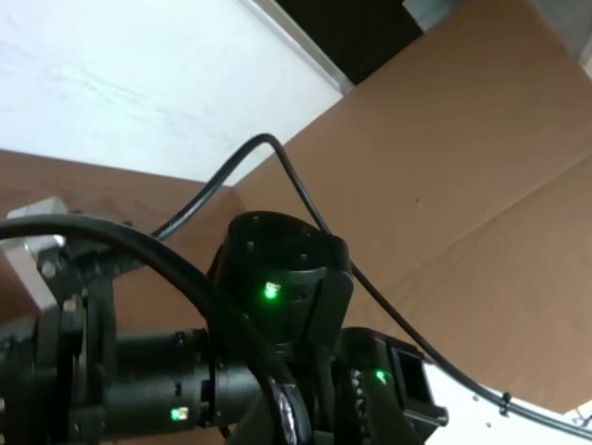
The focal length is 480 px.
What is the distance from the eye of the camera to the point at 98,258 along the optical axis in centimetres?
21.8

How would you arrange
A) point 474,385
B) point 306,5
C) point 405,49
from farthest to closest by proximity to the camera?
1. point 405,49
2. point 306,5
3. point 474,385

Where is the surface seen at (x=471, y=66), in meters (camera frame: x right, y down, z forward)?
(0.366, -0.325, 0.972)

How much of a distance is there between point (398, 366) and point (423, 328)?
0.797 metres

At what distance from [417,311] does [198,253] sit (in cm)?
48.9

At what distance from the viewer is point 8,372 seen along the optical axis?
8.48 inches

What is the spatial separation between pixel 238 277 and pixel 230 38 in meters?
0.557

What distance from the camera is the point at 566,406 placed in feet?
3.030

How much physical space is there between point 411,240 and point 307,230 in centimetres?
82.3

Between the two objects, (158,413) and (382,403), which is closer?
(382,403)

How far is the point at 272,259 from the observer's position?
0.220 m

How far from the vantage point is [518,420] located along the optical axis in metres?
0.289

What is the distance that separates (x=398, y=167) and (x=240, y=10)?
1.696 ft

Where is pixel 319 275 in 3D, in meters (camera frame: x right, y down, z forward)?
(0.011, 0.025, 0.223)

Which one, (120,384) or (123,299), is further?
(123,299)

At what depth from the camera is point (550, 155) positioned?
0.919m

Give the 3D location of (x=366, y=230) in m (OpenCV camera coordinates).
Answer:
(0.160, 0.018, 1.072)

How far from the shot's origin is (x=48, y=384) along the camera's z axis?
0.718 ft

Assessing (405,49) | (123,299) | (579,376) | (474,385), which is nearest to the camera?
(474,385)

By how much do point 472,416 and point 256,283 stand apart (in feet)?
0.532

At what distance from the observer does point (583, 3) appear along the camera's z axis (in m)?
1.887

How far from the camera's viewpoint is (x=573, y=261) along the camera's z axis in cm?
90.9

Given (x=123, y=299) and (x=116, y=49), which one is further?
(x=123, y=299)
